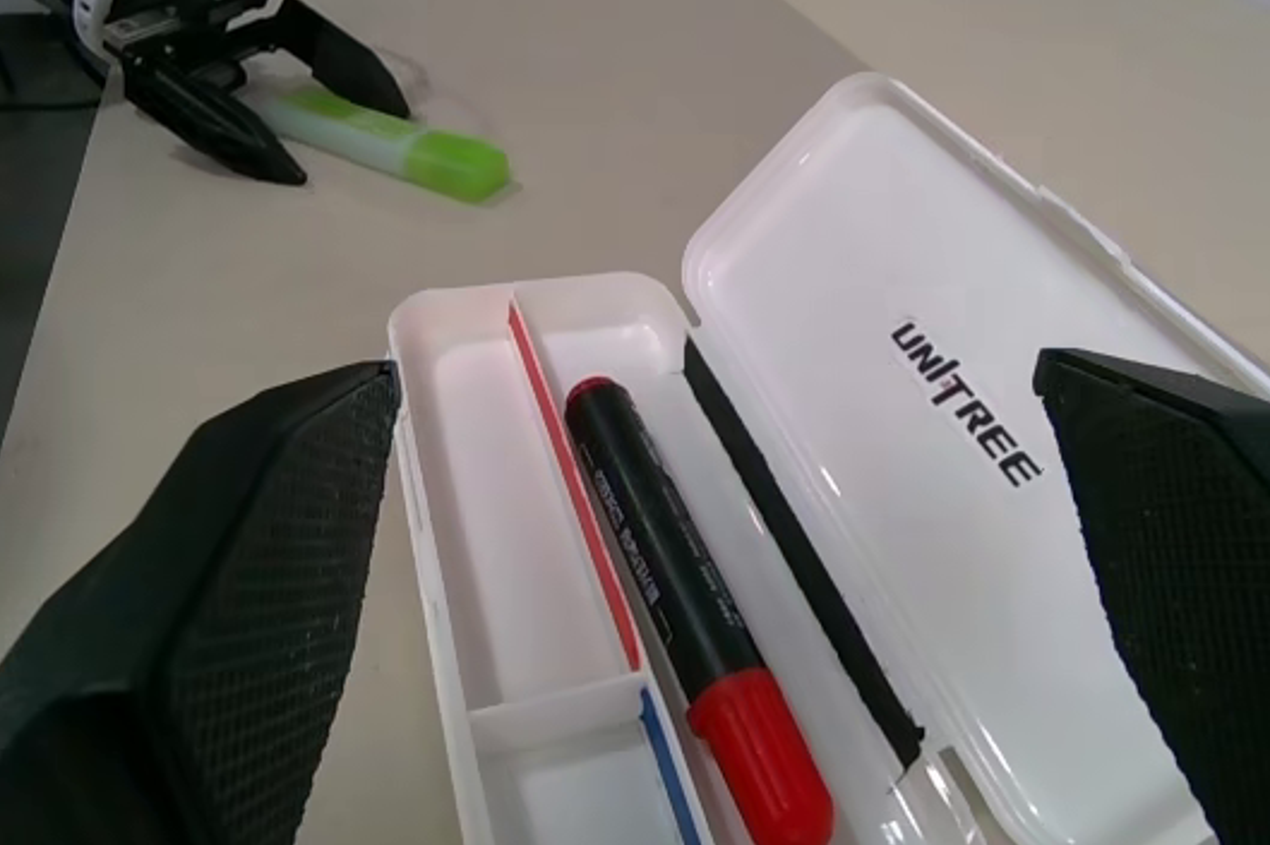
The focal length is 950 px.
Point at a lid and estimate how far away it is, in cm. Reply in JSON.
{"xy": [884, 277], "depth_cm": 26.3}
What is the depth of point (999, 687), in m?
0.207
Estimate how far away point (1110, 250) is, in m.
0.210
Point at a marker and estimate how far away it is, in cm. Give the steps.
Position in the image: (740, 711)
Opposite edges: (663, 637), (734, 601)
Size in the image = sqrt((734 - 663)^2 + (637 - 601)^2) = 80 px
Actual size: about 1.8 cm
Distance from the camera = focal length * actual size / size in the image = 950 * 1.8 / 80 = 21.4 cm
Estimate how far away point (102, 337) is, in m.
0.291
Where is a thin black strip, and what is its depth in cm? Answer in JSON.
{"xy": [906, 735], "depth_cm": 20.2}
